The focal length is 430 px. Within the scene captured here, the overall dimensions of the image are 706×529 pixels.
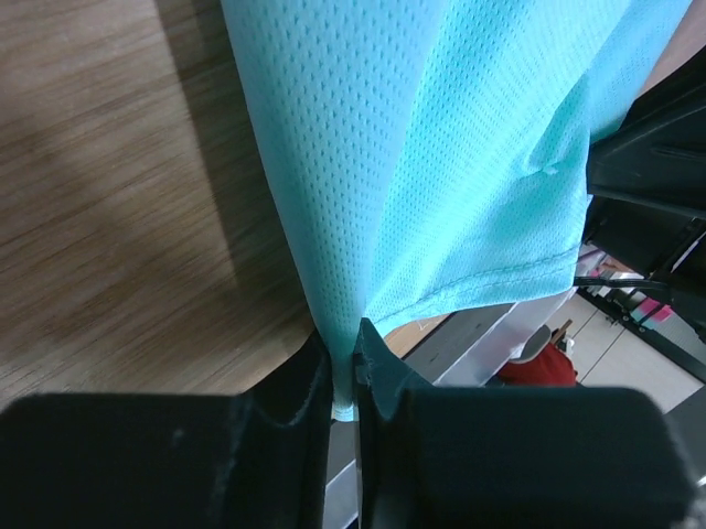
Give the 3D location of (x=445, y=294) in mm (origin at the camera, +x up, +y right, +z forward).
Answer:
(-11, 36, 170)

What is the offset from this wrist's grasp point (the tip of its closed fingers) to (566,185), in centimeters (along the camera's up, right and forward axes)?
(4.9, 8.3, 1.2)

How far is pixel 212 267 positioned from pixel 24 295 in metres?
0.03

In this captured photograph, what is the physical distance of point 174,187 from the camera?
0.07m

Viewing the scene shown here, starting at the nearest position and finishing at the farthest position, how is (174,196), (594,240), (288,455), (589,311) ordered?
1. (288,455)
2. (174,196)
3. (594,240)
4. (589,311)

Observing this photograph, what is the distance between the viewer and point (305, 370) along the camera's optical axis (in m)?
0.09

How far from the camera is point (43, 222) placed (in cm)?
6.1

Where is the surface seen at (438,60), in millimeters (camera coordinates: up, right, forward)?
(43, 18, 90)

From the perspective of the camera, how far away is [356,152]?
0.08 m

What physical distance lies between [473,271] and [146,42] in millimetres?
141

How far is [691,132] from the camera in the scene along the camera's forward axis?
171 millimetres

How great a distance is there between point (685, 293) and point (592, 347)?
4.53 m

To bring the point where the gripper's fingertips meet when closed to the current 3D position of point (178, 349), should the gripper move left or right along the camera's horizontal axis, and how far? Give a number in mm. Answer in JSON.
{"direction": "left", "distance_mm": 38}

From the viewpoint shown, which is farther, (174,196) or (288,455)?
(174,196)

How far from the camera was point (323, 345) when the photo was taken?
11.4 centimetres

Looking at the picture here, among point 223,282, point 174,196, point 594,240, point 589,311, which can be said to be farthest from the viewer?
point 589,311

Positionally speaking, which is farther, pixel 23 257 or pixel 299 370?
pixel 299 370

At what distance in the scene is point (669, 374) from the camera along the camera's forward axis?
13.452 feet

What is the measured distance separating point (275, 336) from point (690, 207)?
17.8cm

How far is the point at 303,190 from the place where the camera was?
3.20 inches

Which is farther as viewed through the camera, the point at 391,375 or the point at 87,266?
the point at 391,375

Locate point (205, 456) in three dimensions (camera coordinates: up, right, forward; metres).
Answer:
(-0.014, -0.011, 0.031)

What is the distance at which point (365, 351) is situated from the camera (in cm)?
10.8

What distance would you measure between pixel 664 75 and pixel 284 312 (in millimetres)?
287

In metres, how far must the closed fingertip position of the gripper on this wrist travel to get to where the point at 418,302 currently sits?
0.03

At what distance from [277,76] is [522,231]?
0.13 m

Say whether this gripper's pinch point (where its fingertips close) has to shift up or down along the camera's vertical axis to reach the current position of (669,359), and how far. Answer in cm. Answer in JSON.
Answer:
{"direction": "down", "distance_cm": 87.5}
